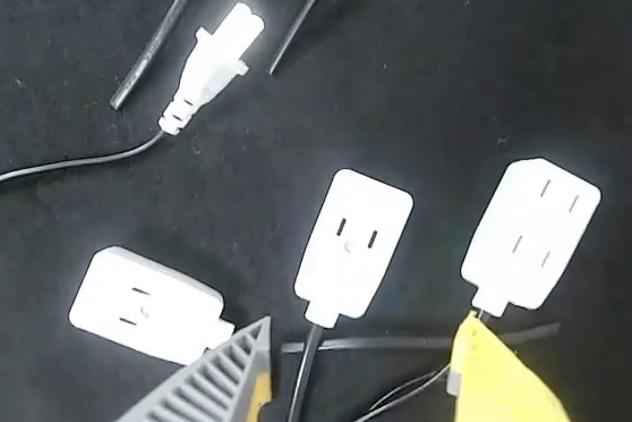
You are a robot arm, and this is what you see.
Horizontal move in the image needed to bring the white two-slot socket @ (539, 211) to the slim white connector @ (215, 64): left.
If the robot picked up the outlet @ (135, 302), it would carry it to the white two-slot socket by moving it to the right in the frame.
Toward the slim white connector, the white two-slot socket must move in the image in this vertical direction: up.
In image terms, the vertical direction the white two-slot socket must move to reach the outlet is down.
